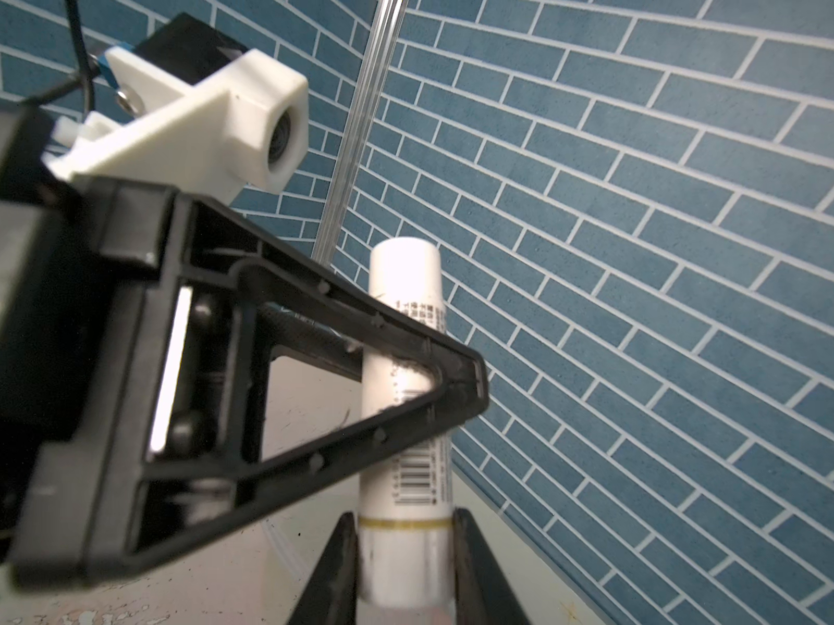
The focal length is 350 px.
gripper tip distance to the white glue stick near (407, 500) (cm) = 1.6
